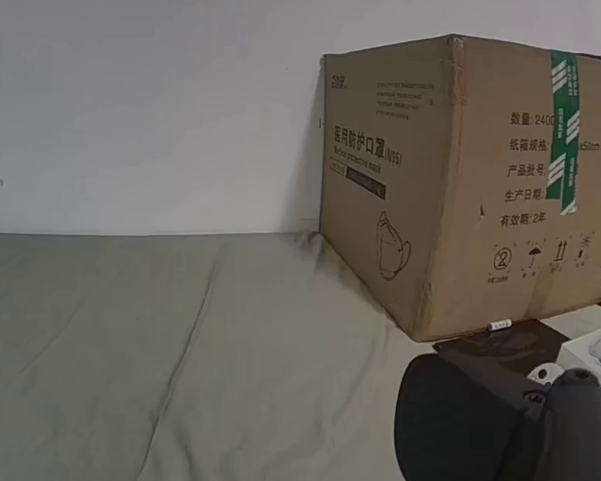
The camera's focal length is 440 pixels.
[INFO] depth at the point at <81, 310> (centimeters): 72.3
[INFO] camera range to the point at <150, 323> (centimeters): 72.4
[INFO] camera-to-point at <125, 286> distance (centimeters): 84.2
